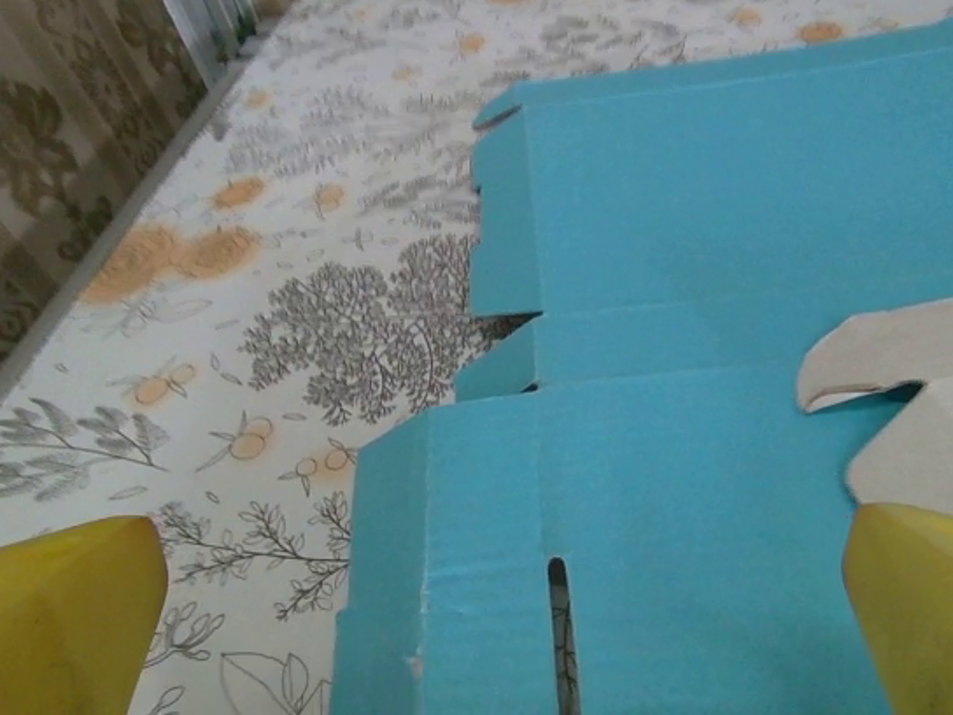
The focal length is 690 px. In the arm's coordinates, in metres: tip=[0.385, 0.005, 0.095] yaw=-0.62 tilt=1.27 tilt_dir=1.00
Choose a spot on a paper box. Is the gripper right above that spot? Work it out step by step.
Paper box: pixel (691, 219)
Spot straight below the gripper: (545, 679)
Offset right in the image: about 0.056 m
Offset up in the image: about 0.135 m
Image right, in the arm's axes = (cos(yaw), sin(yaw)) = (cos(-0.62), sin(-0.62)) = (0.814, -0.581)
Image up, in the arm's axes = (-sin(yaw), cos(yaw)) = (0.581, 0.814)
Move = offset right * image right + offset up * image up = 0.056 * (0.814, -0.581) + 0.135 * (0.581, 0.814) = (0.124, 0.077) m
Target = tip + move = (0.385, 0.005) + (0.124, 0.077) = (0.509, 0.082) m
Length of the move = sqrt(0.124^2 + 0.077^2) = 0.146 m
Lined up (within 0.02 m)? 0.146 >= 0.02, so no
